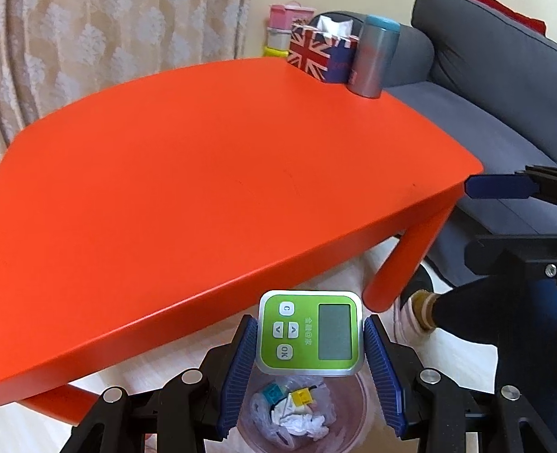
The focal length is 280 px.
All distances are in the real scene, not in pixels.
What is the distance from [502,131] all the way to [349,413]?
899 mm

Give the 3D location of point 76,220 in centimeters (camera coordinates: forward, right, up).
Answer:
(21.3, -19.3, 1.1)

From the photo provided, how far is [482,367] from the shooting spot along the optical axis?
0.547 metres

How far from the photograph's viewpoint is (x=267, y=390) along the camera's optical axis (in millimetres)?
467

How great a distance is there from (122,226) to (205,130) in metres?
0.165

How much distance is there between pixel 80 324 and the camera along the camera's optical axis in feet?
0.492

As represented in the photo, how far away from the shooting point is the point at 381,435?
438 millimetres

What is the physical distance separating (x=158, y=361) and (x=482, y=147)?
903mm

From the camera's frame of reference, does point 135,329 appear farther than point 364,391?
No

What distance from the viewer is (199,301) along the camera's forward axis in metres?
0.177

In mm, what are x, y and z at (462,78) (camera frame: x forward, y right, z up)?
(750, 652, 575)

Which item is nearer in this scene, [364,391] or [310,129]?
[310,129]

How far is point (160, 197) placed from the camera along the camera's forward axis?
23.6cm

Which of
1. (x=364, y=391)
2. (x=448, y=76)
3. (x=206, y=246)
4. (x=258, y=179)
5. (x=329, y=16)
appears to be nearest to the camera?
(x=206, y=246)

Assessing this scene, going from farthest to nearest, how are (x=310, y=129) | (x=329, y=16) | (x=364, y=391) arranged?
(x=329, y=16) → (x=364, y=391) → (x=310, y=129)

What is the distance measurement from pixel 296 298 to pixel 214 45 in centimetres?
145.0

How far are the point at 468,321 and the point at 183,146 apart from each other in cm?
52.7

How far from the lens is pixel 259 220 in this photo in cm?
22.4

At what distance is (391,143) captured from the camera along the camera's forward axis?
0.340 meters

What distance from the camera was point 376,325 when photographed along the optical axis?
10.2cm

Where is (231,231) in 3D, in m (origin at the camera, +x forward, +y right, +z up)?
(0.215, -0.037, -0.004)

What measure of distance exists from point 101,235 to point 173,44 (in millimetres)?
1230

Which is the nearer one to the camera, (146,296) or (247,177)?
(146,296)
